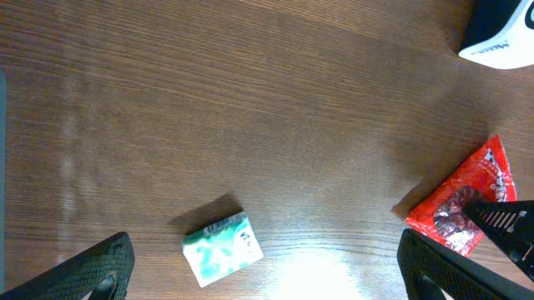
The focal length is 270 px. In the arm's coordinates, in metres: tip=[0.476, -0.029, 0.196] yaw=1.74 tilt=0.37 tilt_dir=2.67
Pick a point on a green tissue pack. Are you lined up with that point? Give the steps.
Green tissue pack: pixel (221, 249)
Spot straight below the gripper: (223, 150)
Gap right in the picture ≈ -0.006 m
Gap up in the picture ≈ -0.100 m
Picture right, in the arm's axes = (cos(yaw), sin(yaw)) = (cos(1.74), sin(1.74)) = (-0.168, 0.986)
Picture up, in the arm's axes = (-sin(yaw), cos(yaw)) = (-0.986, -0.168)
Move = gap right × picture right + gap up × picture up = -0.006 × (-0.168, 0.986) + (-0.100) × (-0.986, -0.168) = (0.100, 0.011) m
Target = tip + move = (0.476, -0.029) + (0.100, 0.011) = (0.576, -0.018) m
Distance to move = √(0.100² + 0.011²) = 0.101 m
Lined up (within 0.02 m)? 0.101 ≥ 0.02, so no
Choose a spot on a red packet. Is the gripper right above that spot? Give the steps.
Red packet: pixel (481, 182)
Spot straight below the gripper: (223, 150)
Gap right in the picture ≈ 0.329 m
Gap up in the picture ≈ -0.047 m
Picture right, in the arm's axes = (cos(yaw), sin(yaw)) = (cos(1.74), sin(1.74)) = (-0.168, 0.986)
Picture up, in the arm's axes = (-sin(yaw), cos(yaw)) = (-0.986, -0.168)
Move = gap right × picture right + gap up × picture up = 0.329 × (-0.168, 0.986) + (-0.047) × (-0.986, -0.168) = (-0.009, 0.332) m
Target = tip + move = (0.476, -0.029) + (-0.009, 0.332) = (0.467, 0.303) m
Distance to move = √((-0.009)² + 0.332²) = 0.332 m
Lined up (within 0.02 m)? 0.332 ≥ 0.02, so no
